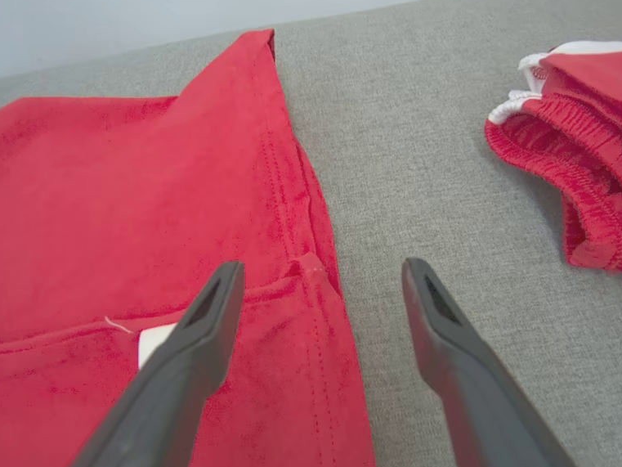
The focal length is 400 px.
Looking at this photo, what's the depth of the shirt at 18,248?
approximately 21.7 cm
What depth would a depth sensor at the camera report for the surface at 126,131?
approximately 26.0 cm
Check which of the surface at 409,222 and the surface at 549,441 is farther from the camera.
the surface at 409,222
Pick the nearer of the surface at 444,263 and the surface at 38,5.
the surface at 444,263
